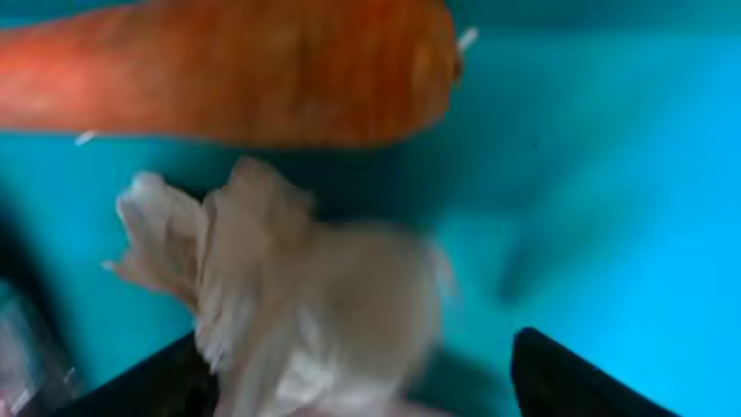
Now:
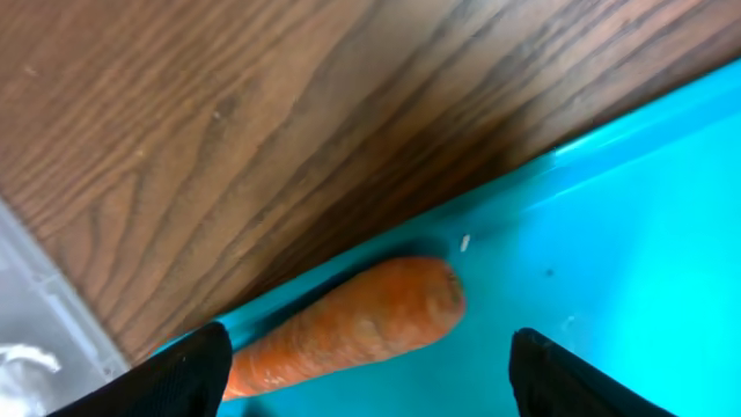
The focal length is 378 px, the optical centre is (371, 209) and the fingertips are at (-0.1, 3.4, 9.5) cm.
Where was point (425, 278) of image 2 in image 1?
[428, 8]
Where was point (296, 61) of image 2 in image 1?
out of view
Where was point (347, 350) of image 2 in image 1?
[218, 84]
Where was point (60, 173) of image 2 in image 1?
out of view
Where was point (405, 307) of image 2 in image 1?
[377, 38]
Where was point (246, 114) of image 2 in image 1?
out of view
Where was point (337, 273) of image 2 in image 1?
out of view
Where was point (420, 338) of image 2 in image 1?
[368, 118]
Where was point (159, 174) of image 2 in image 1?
out of view
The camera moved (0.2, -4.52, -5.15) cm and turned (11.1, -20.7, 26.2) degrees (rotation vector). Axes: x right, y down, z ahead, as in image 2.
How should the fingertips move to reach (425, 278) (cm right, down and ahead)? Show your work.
Same point in image 1: (428, 8)
Lens distortion: small
Without the rotation = (428, 8) rotated by (-11.1, 20.7, -26.2) degrees = (482, 46)
Disparity in y = 46 − 278 = -232 px
Pixels from centre = 46 − 209 = -163 px
Depth = (focal length × move down − pixels from centre × move ahead) / disparity = (378 × (-4.52) − (-163) × (-5.15)) / (-232) = (-1708.56 − 839.45) / (-232) = -2548.01 / (-232) = 11.0 cm
Right of the camera = (x − centre x) × depth / focal length = (425 − 371) × 11.0 / 378 = 1.6 cm
Down from the camera = (y − centre y) × depth / focal length = (278 − 209) × 11.0 / 378 = 2.0 cm
Offset = (right, down, depth) − fingertips = (1.6, 2.0, 11.0) − (-0.1, 3.4, 9.5) = (1.7, -1.4, 1.5) cm
Between the fingers? no
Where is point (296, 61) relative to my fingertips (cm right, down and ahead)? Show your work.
Same point in image 1: out of view, so can't triangulate
Depth ≈ 12.6 cm
Right of the camera = (x − centre x) × depth / focal length = (296 − 371) × 12.6 / 378 = -2.5 cm
Down from the camera = (y − centre y) × depth / focal length = (61 − 209) × 12.6 / 378 = -4.9 cm
Offset = (right, down, depth) − fingertips = (-2.5, -4.9, 12.6) − (-0.1, 3.4, 9.5) = (-2.4, -8.3, 3.1) cm
Between the fingers? no
